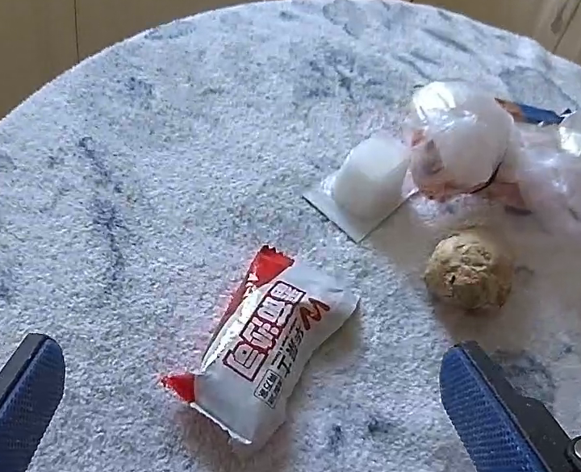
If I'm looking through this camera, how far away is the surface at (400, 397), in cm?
16.5 cm
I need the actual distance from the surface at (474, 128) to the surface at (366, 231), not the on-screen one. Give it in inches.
2.4 in
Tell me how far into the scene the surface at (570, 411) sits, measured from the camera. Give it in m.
0.171 m
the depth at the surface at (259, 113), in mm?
241 mm
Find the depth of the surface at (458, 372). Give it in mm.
110 mm
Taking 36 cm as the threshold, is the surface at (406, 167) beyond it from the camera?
no
